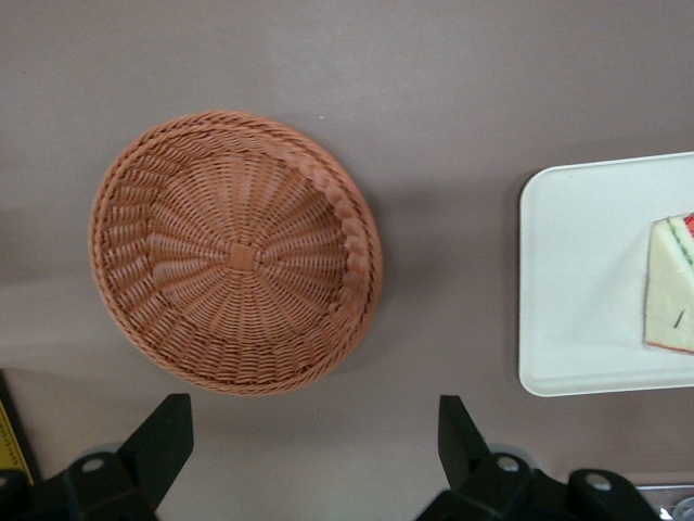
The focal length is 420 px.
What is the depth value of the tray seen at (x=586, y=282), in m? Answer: 0.454 m.
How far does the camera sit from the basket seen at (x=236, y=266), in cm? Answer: 45.9 cm.
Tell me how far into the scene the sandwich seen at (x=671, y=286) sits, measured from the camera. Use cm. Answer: 44.8 cm.
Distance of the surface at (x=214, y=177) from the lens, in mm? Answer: 429 mm.
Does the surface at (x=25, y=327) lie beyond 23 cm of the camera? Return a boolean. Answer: True
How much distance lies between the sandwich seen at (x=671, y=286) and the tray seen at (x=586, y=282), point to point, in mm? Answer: 89 mm.
